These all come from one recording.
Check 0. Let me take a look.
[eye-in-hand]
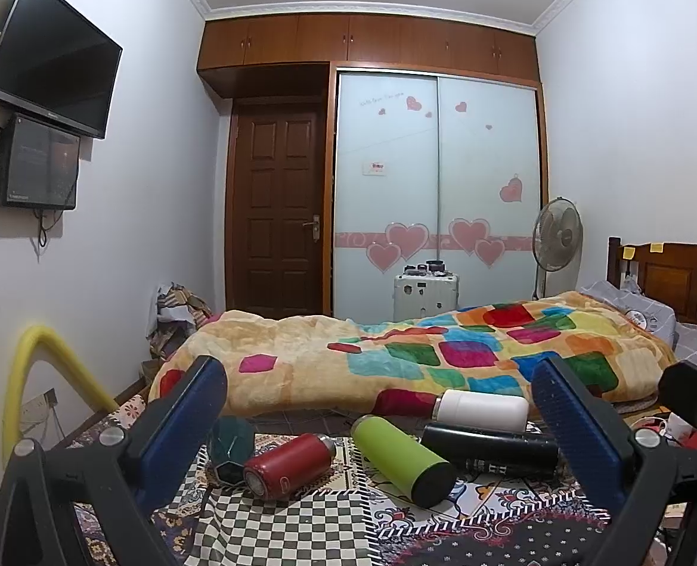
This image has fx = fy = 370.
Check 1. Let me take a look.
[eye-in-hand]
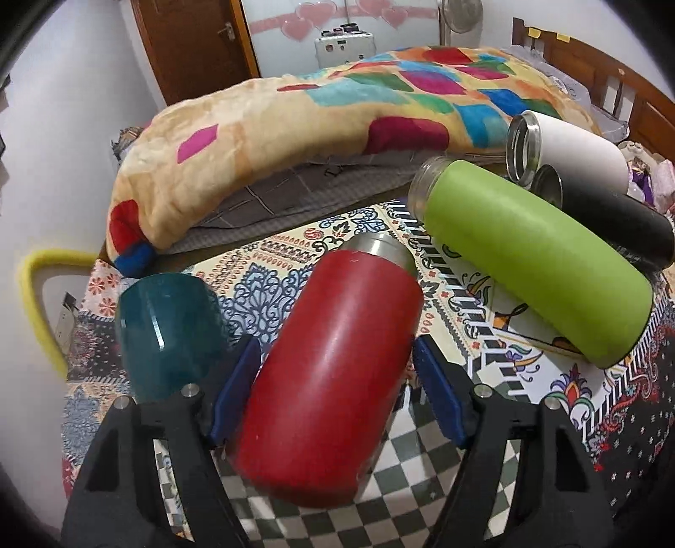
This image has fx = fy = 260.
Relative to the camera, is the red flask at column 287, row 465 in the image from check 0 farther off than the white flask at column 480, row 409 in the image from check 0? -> No
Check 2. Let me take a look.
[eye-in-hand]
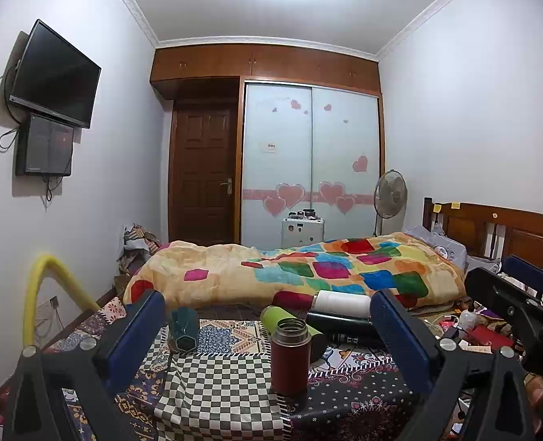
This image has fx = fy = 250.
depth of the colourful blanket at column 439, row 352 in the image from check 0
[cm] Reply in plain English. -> Roughly 100.0 centimeters from the viewpoint.
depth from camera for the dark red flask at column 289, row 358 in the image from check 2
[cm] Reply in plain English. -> That's 31.2 centimeters.
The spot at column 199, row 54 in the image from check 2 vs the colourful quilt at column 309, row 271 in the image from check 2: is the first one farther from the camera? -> Yes
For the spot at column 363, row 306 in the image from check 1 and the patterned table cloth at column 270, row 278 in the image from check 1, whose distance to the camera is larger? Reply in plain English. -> The patterned table cloth at column 270, row 278 in the image from check 1 is the more distant one.
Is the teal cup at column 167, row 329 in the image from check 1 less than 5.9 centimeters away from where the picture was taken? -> No
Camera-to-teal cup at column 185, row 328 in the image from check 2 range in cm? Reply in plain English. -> 44.1 centimeters.
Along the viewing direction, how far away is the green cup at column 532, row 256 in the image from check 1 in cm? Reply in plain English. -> Close to 11.1 centimeters.
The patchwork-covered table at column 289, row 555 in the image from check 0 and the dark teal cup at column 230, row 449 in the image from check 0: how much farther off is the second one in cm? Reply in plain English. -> Around 12.6 centimeters, I think.
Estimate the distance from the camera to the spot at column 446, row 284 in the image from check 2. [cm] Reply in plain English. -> It's roughly 92.4 centimeters from the lens.
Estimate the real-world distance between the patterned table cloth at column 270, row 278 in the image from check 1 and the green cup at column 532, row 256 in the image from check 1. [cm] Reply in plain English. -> About 17.6 centimeters.
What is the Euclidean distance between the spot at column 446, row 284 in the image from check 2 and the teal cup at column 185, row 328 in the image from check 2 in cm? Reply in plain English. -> That's roughly 111.2 centimeters.
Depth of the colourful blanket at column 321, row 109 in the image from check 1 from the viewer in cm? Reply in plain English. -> About 34.9 centimeters from the camera.
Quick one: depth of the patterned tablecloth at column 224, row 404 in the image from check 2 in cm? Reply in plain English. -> Around 29.5 centimeters.
